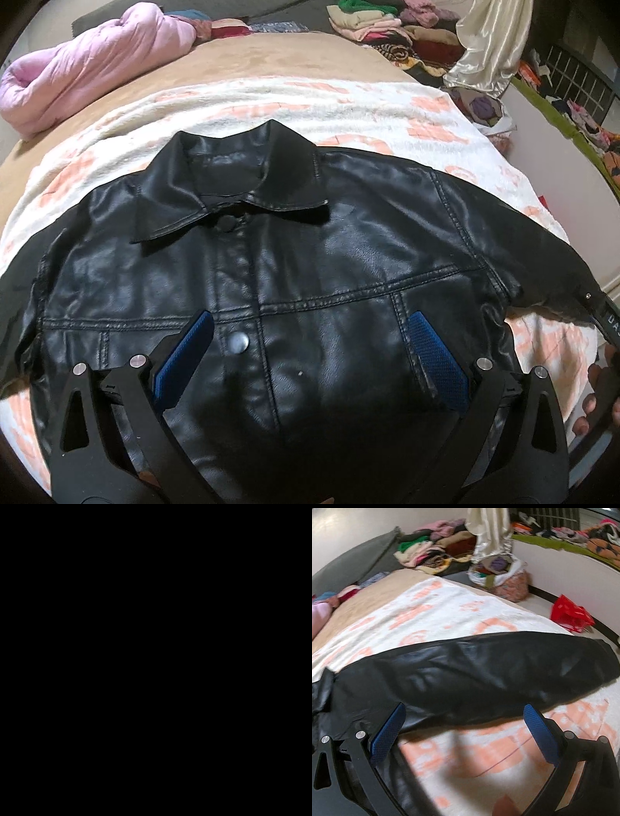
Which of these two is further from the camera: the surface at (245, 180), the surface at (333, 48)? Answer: That's the surface at (333, 48).
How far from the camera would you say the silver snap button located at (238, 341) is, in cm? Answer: About 14.2 cm.
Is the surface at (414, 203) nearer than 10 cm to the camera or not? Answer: No.
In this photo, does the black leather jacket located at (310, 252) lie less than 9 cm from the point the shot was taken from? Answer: No.
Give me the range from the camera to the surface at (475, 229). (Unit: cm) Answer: Roughly 18.4 cm from the viewpoint.
